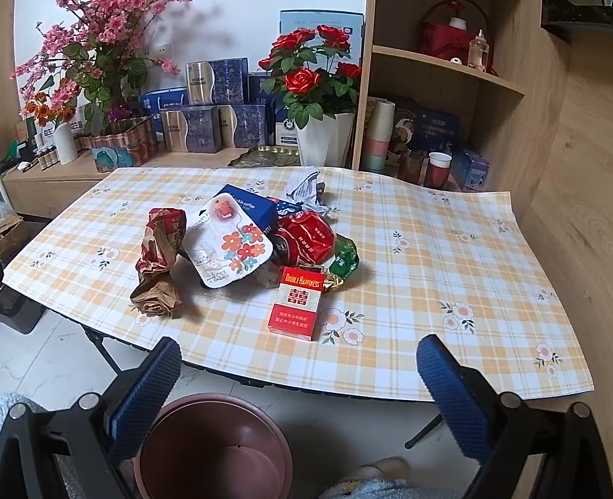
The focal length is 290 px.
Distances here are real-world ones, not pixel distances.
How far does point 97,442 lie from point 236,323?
346 mm

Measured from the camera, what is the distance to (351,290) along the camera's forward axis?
443mm

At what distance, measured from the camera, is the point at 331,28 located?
562 millimetres

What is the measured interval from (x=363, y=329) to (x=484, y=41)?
0.775 meters

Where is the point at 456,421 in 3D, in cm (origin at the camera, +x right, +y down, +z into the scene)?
(4.9, 5.5, 7.4)

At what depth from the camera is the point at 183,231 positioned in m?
0.407

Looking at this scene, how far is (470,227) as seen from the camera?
618 millimetres

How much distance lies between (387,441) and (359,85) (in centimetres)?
95.1

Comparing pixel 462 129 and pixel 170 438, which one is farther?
pixel 462 129

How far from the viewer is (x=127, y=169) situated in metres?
0.794

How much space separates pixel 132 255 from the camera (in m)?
0.479

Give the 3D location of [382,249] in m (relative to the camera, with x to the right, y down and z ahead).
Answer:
(0.139, 0.000, 0.526)

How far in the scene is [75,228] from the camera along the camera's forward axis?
53.8 centimetres

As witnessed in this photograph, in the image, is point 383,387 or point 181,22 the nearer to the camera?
point 383,387

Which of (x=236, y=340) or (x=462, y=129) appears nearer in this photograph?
(x=236, y=340)

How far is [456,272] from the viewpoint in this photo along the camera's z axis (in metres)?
0.488

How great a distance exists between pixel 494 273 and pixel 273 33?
1.020 meters
